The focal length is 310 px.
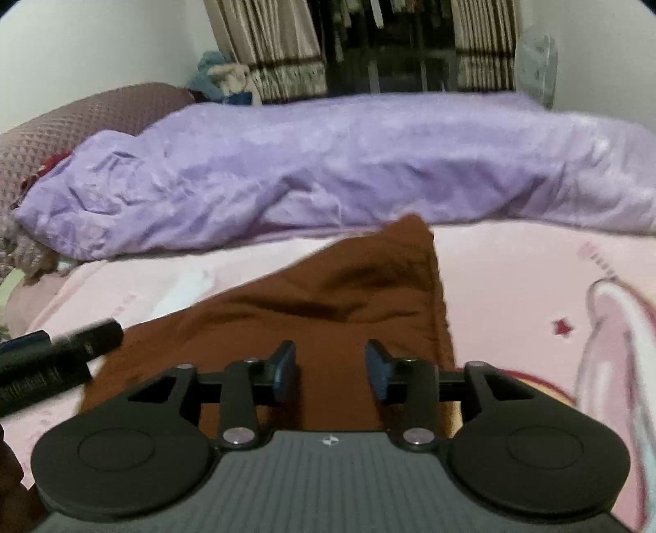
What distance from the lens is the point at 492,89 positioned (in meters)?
1.715

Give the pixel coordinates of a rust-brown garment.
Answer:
[328,294]

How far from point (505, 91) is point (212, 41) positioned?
235.8 cm

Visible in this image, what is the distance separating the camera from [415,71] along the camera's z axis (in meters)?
2.608

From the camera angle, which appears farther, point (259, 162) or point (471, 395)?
point (259, 162)

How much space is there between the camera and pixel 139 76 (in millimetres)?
1400

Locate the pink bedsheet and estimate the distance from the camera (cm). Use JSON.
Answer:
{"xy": [513, 287], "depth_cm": 28.5}

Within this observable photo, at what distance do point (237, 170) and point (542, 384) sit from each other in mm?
616

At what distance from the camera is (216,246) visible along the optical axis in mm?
444

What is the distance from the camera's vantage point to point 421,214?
401 millimetres

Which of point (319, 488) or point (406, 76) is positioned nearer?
point (319, 488)

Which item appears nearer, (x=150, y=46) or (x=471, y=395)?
(x=471, y=395)

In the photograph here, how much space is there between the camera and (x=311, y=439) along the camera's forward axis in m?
0.057

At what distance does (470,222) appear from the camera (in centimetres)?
39.2

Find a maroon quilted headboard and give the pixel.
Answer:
(82, 118)

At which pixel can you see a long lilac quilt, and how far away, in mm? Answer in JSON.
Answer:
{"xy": [347, 163], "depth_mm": 450}

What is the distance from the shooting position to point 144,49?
1359 millimetres

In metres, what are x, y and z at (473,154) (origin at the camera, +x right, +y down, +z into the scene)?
(0.215, -0.183, 0.402)

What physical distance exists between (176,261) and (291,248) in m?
0.189

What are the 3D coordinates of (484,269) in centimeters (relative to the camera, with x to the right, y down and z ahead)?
(17.2, -0.7, 31.6)

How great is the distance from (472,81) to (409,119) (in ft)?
5.952
